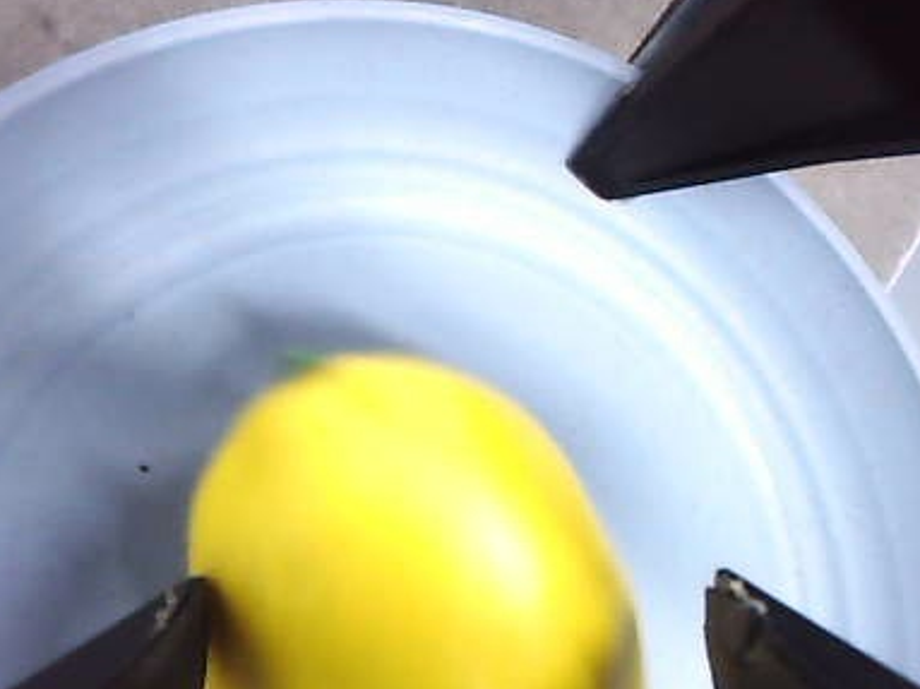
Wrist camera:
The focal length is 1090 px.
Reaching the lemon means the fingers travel 4 millimetres to the left, 2 millimetres down and 11 millimetres back.
